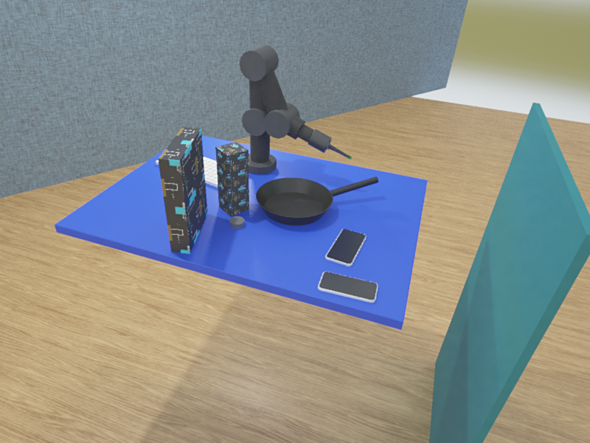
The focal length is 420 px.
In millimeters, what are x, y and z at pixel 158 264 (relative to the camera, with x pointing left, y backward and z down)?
(806, -2494, 254)

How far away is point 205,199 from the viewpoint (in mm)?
1241

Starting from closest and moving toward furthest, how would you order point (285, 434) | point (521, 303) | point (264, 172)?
1. point (521, 303)
2. point (264, 172)
3. point (285, 434)

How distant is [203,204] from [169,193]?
21.0 cm

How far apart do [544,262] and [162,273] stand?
6.634 ft

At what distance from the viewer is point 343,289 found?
103.0cm

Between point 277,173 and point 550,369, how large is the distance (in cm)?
163.2

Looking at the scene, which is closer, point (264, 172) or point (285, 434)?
point (264, 172)

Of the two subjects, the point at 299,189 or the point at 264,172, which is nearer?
the point at 299,189

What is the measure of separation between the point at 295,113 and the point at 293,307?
118.6cm

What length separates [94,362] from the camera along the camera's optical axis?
1.92 m

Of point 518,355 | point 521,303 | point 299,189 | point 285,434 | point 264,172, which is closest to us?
point 518,355

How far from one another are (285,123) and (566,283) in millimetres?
897

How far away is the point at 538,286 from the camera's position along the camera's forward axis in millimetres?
890

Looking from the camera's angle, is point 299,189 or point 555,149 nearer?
point 555,149

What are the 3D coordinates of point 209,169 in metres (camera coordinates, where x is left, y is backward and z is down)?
(0.299, -1.485, -0.182)

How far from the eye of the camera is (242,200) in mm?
1278

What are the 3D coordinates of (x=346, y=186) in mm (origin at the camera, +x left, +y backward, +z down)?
(-167, -1358, -112)

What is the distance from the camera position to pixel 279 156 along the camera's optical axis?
1.64 metres

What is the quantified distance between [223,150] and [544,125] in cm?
88.1

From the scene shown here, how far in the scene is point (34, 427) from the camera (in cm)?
166.2

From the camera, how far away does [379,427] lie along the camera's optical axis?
5.706ft

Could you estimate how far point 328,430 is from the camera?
5.626 feet
